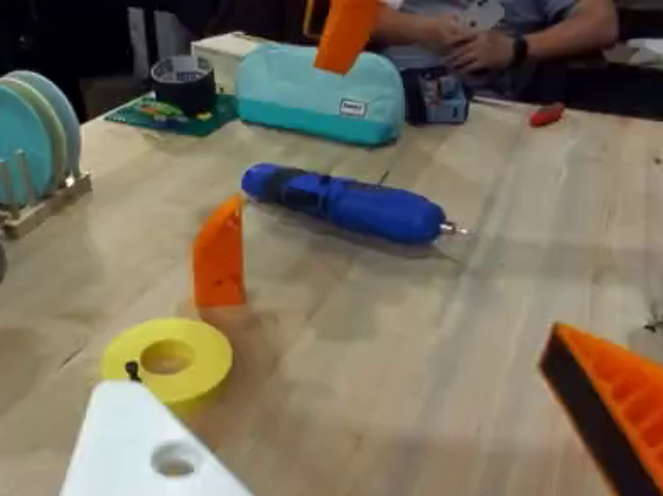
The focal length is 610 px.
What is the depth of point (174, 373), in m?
0.427
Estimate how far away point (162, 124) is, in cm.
82.7
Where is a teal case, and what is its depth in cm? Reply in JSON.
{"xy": [321, 88], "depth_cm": 76.8}
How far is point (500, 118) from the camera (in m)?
0.838
